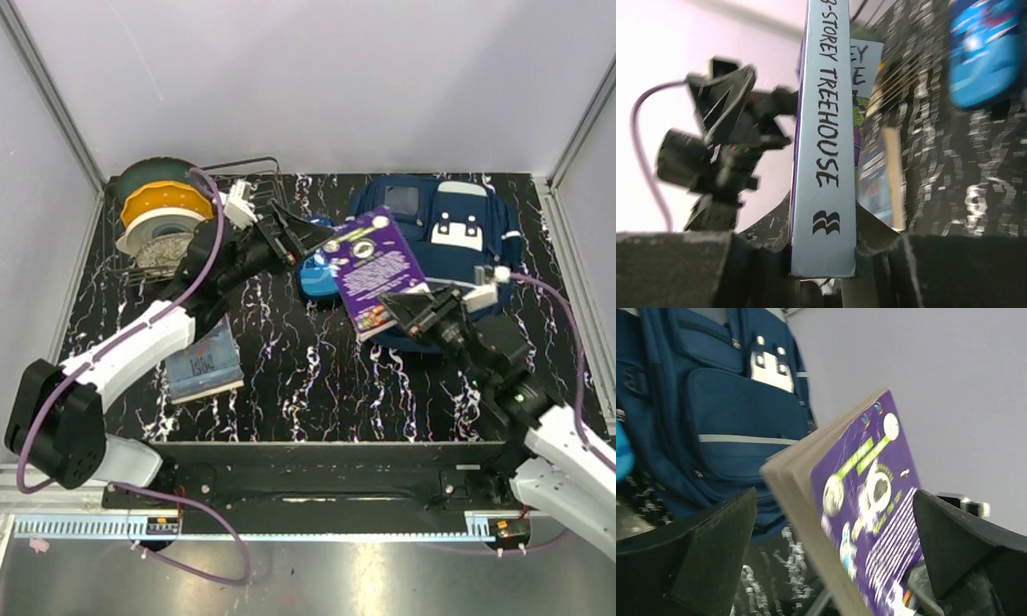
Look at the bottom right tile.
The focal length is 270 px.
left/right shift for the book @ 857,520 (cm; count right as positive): 1.5
